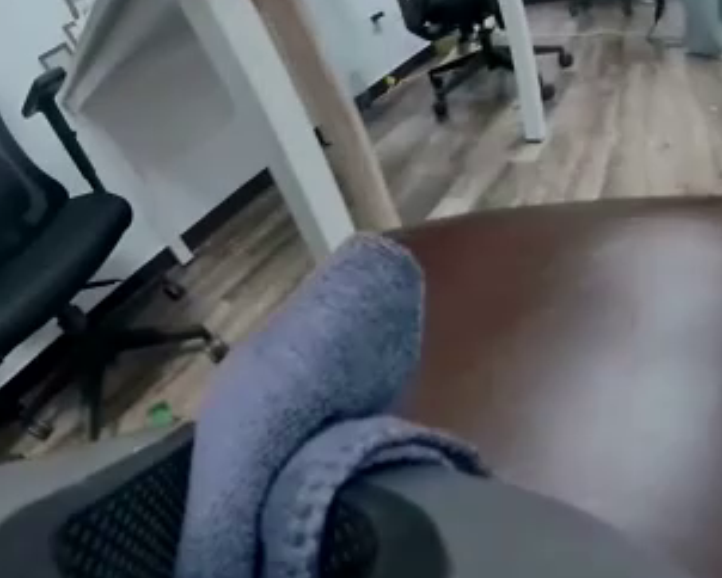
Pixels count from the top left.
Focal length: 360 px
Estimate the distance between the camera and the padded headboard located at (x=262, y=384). No padded headboard in view.
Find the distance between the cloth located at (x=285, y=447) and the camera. 83 millimetres.
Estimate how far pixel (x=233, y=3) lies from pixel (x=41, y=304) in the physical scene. 555 millimetres.
